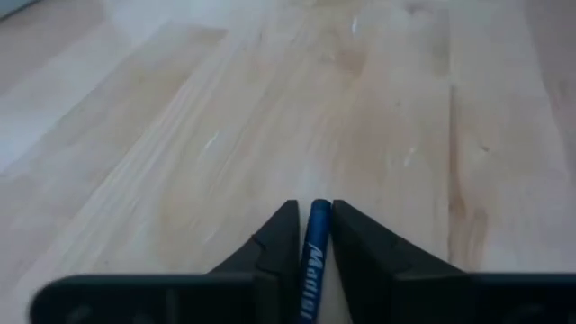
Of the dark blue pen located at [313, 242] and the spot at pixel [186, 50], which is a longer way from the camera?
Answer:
spot at pixel [186, 50]
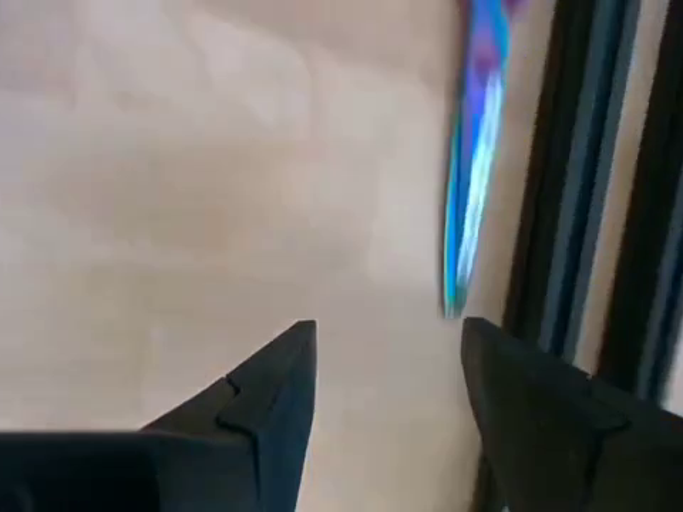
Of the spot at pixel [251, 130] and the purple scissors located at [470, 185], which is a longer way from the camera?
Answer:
purple scissors located at [470, 185]
